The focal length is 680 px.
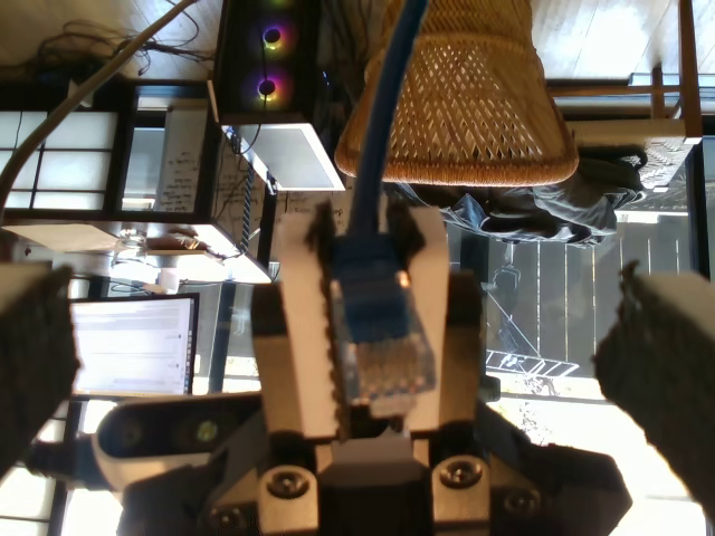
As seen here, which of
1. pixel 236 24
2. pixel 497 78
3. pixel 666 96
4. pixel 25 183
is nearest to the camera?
pixel 497 78

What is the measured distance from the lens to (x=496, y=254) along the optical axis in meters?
2.871

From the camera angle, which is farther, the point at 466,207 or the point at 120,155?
the point at 120,155

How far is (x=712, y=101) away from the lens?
2306mm

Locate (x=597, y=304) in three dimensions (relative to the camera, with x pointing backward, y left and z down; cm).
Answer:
(-277.1, -98.2, 12.9)

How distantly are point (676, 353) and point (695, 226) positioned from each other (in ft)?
8.355

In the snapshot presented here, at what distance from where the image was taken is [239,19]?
5.598 ft

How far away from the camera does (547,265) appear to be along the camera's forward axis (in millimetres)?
2834

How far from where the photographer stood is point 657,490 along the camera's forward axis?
2551 millimetres

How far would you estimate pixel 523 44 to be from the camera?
147.9 cm

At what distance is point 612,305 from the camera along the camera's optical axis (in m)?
2.754

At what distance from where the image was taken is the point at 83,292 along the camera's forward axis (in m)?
2.380

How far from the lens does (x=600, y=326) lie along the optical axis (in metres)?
2.764

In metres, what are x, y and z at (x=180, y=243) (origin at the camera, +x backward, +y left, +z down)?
(-1.850, 0.474, -0.077)

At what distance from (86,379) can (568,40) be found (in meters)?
1.782

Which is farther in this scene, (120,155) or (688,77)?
(120,155)

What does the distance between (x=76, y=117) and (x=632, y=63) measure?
1.940 metres

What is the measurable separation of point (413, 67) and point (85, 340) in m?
1.392

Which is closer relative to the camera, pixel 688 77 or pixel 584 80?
pixel 688 77

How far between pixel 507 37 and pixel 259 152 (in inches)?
26.82

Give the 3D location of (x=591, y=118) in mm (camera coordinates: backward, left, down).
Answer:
(-2347, -811, -526)

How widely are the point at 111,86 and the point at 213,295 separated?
87.0 centimetres

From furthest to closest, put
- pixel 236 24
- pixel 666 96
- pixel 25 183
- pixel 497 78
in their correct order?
pixel 25 183 → pixel 666 96 → pixel 236 24 → pixel 497 78
